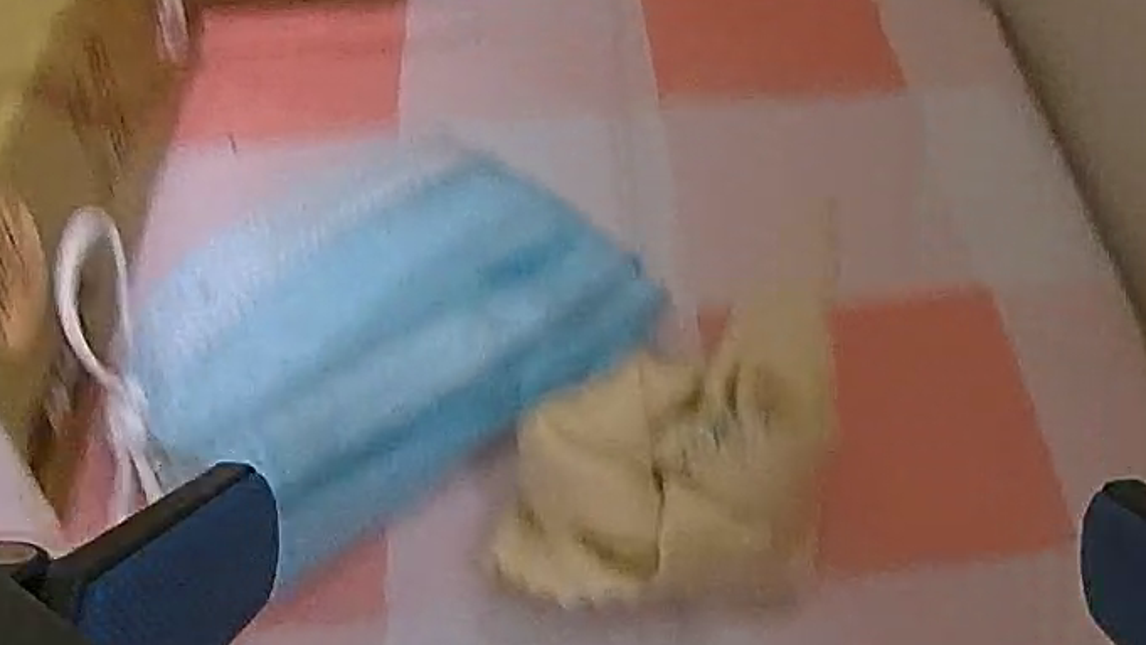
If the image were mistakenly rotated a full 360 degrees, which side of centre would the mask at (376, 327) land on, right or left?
Left.
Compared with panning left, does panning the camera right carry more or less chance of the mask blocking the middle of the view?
Less.
